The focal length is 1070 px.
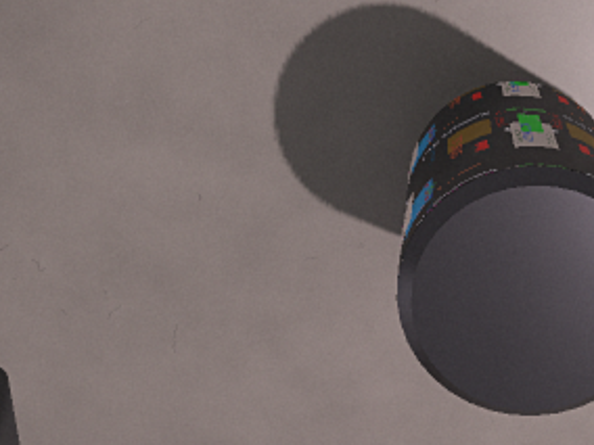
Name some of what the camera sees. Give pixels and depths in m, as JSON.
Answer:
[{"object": "can", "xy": [526, 255], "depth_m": 0.277}]

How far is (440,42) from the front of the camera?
1.213 ft

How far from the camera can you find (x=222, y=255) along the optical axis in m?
0.41

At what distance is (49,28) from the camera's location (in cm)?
38.7

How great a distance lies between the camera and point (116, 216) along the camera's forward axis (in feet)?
1.34

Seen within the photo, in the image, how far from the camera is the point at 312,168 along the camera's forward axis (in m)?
0.39

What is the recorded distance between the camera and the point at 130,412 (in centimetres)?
43.7

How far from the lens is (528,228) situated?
274 mm

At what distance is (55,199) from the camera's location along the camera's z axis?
0.41 metres
